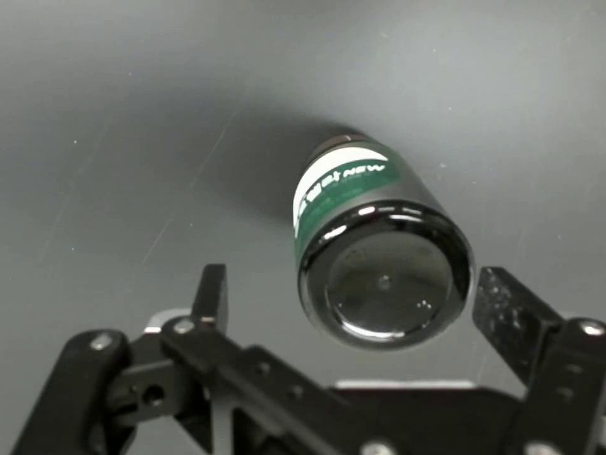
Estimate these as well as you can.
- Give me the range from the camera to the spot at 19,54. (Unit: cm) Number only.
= 23.7
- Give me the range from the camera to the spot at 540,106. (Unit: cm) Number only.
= 26.3
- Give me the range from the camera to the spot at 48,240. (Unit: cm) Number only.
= 28.3
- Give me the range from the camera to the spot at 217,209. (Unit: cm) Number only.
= 27.9
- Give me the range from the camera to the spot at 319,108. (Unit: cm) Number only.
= 25.7
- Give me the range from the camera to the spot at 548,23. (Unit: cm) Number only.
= 24.5
